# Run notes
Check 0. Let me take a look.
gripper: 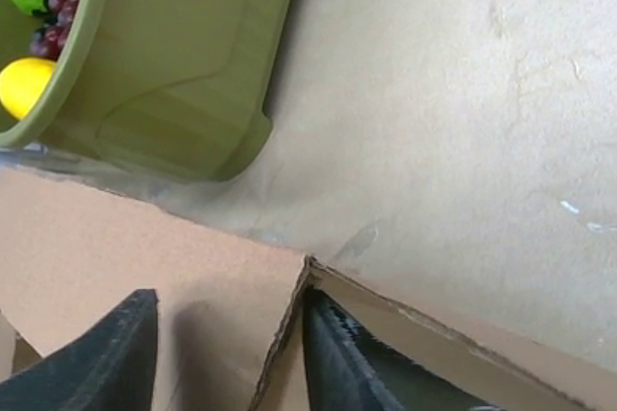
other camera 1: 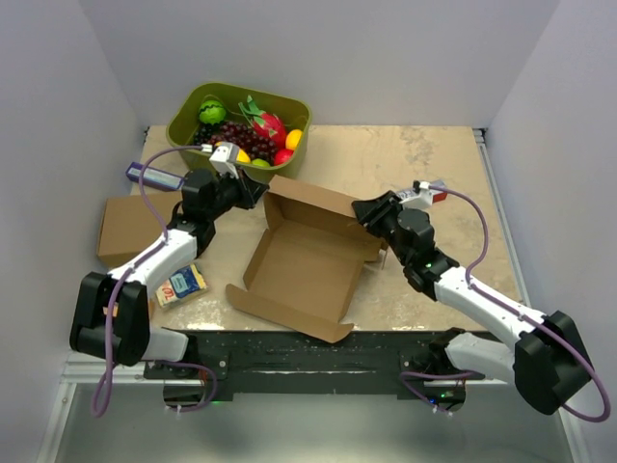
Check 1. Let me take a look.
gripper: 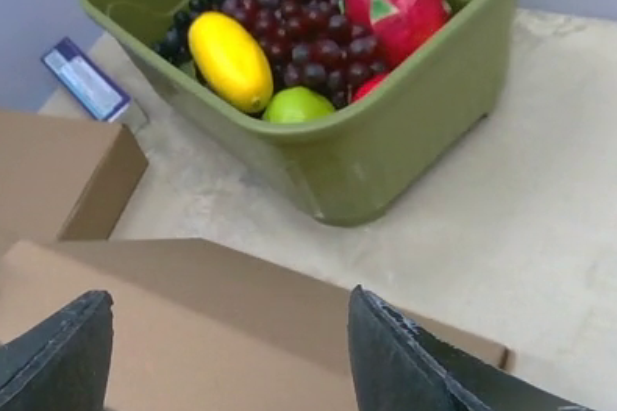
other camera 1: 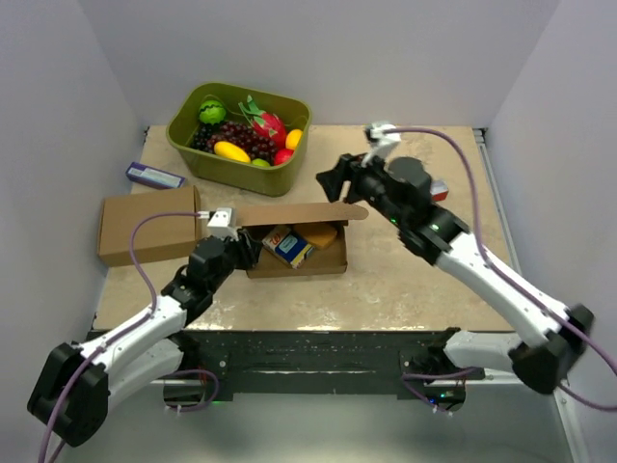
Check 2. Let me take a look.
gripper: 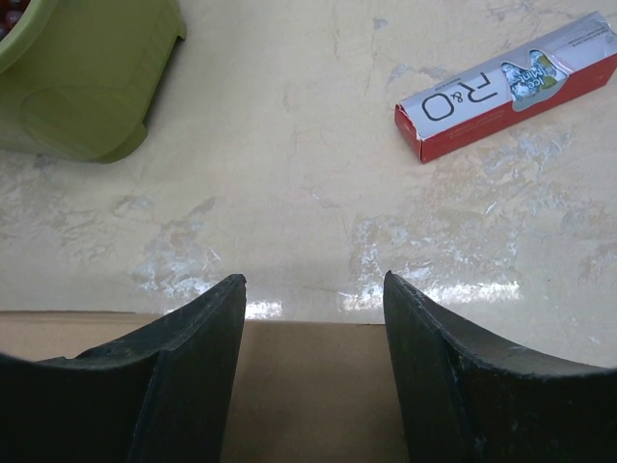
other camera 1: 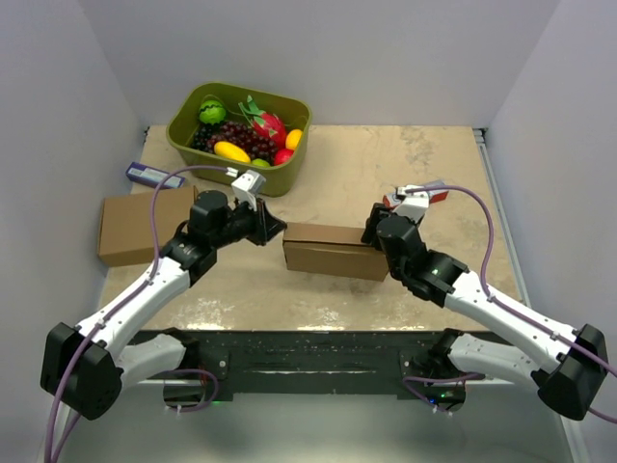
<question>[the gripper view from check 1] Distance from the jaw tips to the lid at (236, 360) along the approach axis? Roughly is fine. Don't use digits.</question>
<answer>fifty-two millimetres</answer>
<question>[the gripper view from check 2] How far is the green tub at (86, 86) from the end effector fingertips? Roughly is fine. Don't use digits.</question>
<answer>three hundred eighteen millimetres</answer>
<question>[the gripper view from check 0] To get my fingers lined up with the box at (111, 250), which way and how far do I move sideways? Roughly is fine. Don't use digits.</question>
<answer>left thirty-eight millimetres</answer>
